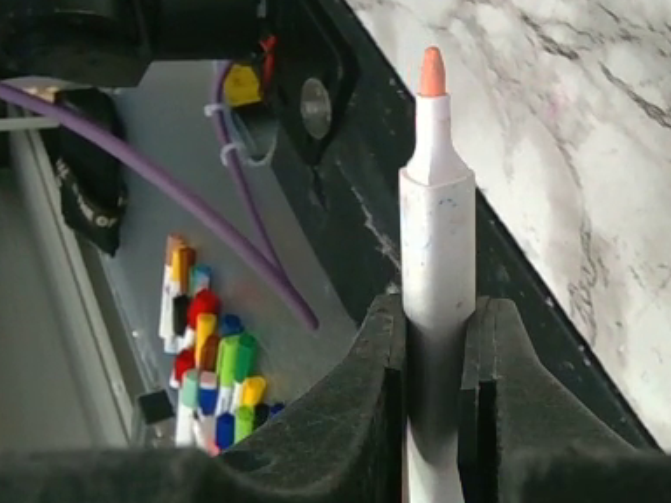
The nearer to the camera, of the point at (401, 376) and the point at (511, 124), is the point at (401, 376).
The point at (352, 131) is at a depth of 0.37 metres.
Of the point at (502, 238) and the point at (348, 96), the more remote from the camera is the point at (348, 96).
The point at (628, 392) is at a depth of 0.23 metres.
